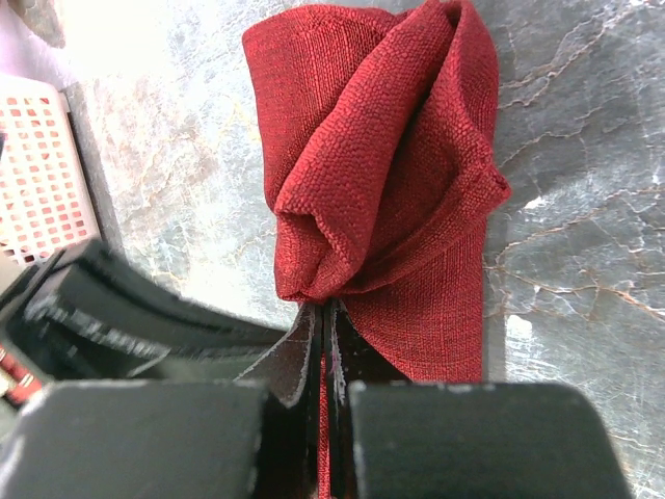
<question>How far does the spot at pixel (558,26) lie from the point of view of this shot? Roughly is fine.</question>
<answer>about 10 cm</answer>
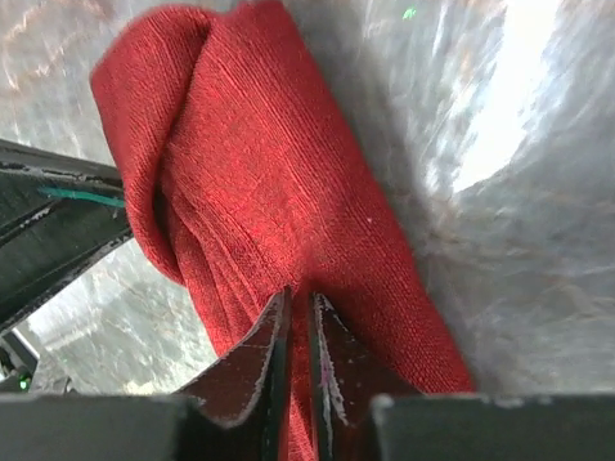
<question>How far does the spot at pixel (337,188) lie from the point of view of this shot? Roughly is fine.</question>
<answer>about 12 cm</answer>
